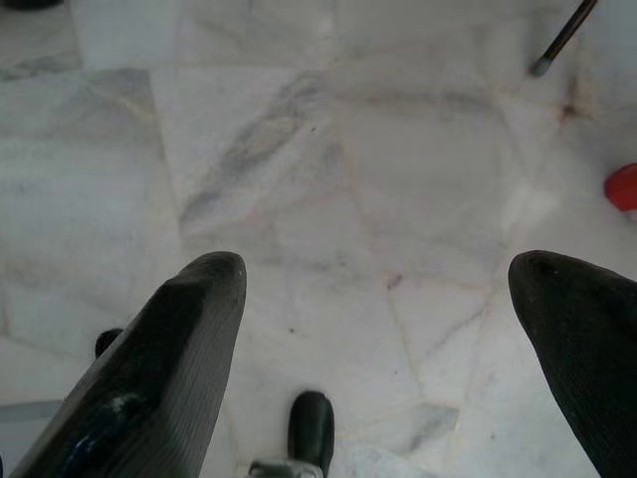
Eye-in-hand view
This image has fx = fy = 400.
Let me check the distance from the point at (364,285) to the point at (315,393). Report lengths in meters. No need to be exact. ~0.19 meters
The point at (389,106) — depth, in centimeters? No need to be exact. Close to 79 centimeters.
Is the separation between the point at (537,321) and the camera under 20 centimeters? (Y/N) Y.
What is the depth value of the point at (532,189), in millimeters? Roughly 762 millimeters.
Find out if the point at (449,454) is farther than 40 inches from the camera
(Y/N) N.
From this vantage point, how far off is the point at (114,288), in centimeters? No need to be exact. I'd say 71 centimeters.
